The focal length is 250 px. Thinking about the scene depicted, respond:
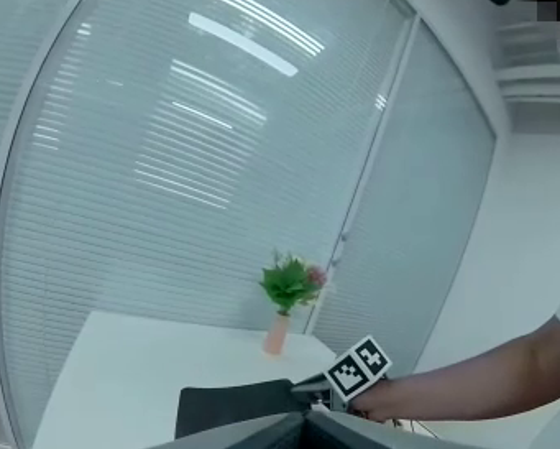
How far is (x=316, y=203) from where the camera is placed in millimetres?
930

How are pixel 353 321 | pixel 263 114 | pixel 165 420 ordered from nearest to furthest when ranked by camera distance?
1. pixel 165 420
2. pixel 263 114
3. pixel 353 321

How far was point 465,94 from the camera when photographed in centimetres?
132.4

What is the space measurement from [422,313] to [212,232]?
1374mm

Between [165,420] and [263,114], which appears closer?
[165,420]

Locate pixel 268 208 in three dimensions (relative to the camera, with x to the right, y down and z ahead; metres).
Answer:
(-0.039, -0.056, 0.852)

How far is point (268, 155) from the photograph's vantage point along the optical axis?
83.8cm

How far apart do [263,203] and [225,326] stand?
444mm

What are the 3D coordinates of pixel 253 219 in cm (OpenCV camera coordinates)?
(-8.7, -1.7, 83.4)

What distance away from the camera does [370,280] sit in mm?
1109

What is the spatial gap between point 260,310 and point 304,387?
0.496m

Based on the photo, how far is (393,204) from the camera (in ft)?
3.680

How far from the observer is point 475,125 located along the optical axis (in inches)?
55.29

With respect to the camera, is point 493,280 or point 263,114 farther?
point 493,280

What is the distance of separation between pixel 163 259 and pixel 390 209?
970 millimetres

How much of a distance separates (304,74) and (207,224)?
2.044ft

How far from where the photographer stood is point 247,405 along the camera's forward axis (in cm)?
42.5

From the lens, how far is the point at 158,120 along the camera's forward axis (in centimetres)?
69.0

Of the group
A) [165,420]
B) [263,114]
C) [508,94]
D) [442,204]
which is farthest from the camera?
[508,94]

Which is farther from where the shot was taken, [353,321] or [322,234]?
[353,321]

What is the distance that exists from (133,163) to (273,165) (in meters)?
0.425

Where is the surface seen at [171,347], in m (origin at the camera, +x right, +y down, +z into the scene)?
(-0.294, 0.309, 0.575)

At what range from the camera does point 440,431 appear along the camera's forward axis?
3.858 feet
